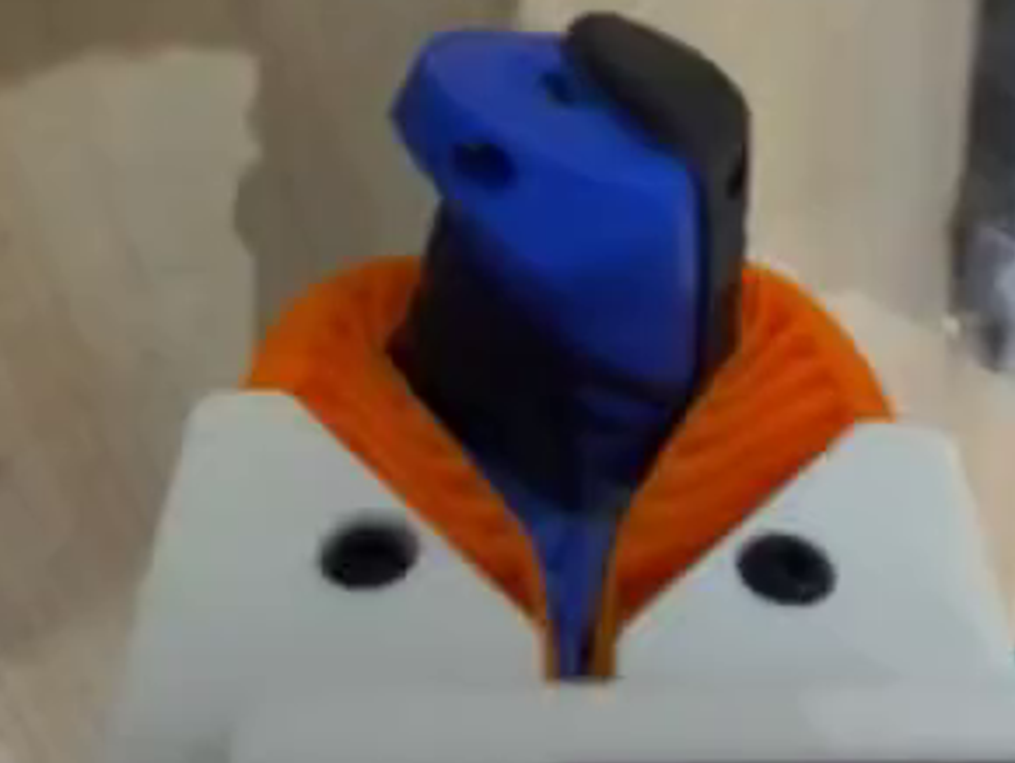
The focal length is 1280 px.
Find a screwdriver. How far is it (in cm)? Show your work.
Pixel: (572, 267)
Edges: (390, 343), (729, 348)
Span in pixels = √((729 − 390)² + (348 − 343)²) = 339 px
True span ≈ 4.6 cm
Depth = focal length × true span ÷ span in pixels = 1280 × 4.6 ÷ 339 = 17.4 cm
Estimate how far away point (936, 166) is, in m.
0.34
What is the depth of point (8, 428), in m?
0.25
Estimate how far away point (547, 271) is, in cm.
16.0
